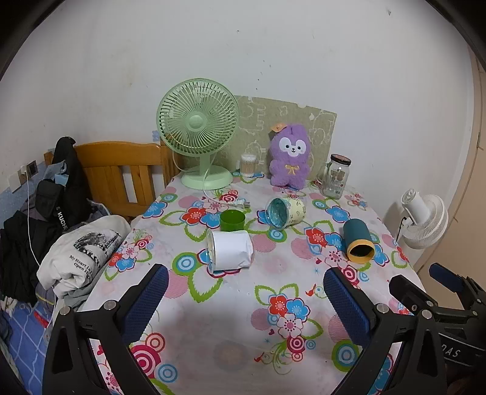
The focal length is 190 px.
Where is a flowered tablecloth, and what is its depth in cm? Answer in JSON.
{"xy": [243, 303], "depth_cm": 26.7}
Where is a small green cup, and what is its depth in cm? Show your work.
Position in the image: (232, 220)
Edge pixels: (220, 220), (244, 220)
Size in the image = 244 − 220 = 24 px
Real size ≈ 5.2 cm
Distance = focal length × real size / size in the image = 190 × 5.2 / 24 = 41.2 cm
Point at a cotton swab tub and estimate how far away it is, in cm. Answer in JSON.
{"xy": [248, 165], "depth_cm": 64.5}
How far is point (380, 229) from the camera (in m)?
0.459
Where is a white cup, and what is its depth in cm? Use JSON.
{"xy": [230, 250], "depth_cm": 28.3}
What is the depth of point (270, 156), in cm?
67.3
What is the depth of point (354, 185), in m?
0.715
